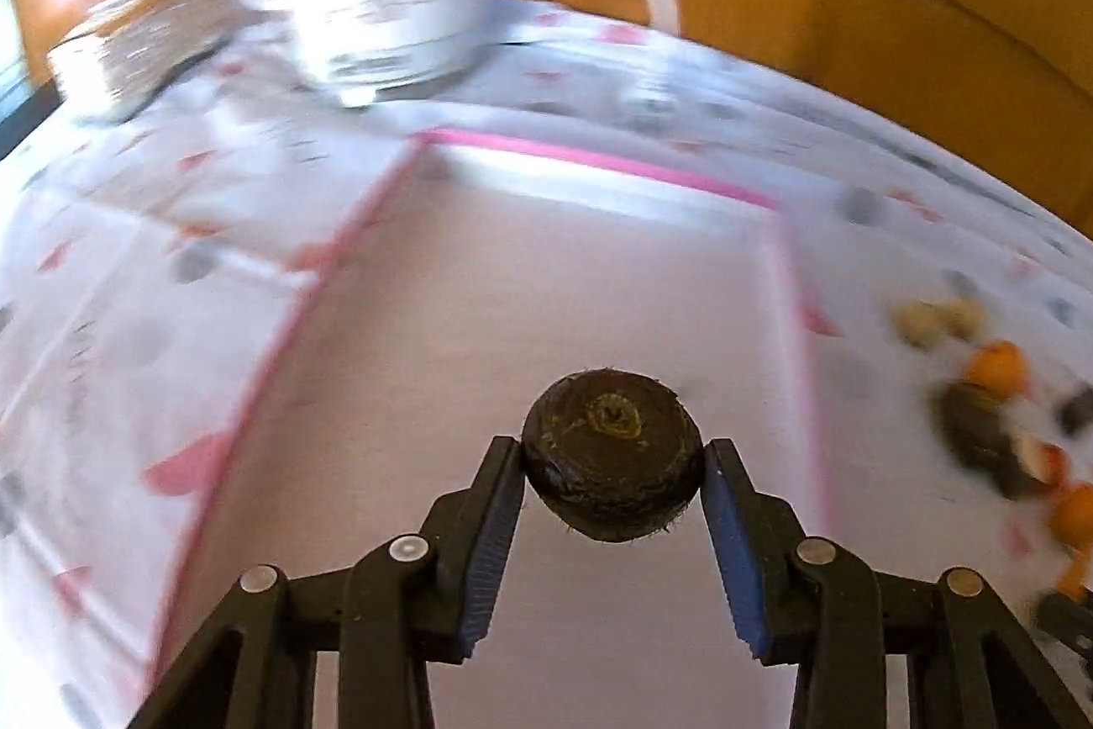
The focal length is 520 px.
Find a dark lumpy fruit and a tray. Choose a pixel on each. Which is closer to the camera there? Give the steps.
Dark lumpy fruit: pixel (612, 442), depth ≈ 10.8 cm
Tray: pixel (509, 264), depth ≈ 22.7 cm
Compare the depths: 10.8 < 22.7
Answer: dark lumpy fruit
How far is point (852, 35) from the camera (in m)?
0.371
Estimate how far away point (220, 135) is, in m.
0.267
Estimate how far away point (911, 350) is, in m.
0.251
